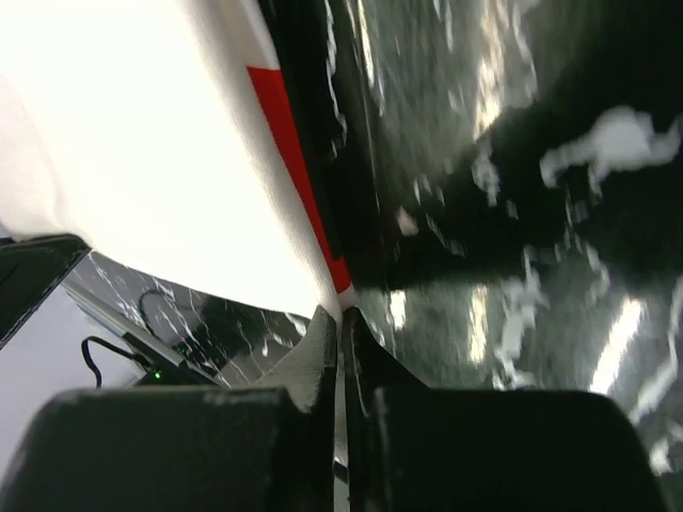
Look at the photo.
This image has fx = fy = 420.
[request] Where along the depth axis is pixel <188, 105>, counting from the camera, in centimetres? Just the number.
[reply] 12
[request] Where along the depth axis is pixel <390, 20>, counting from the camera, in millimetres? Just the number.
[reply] 85
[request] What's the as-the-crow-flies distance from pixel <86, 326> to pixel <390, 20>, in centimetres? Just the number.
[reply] 81
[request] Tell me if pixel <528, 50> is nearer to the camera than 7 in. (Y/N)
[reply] Y.
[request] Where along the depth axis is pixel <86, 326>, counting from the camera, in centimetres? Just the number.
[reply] 73
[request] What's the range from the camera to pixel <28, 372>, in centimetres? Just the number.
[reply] 67
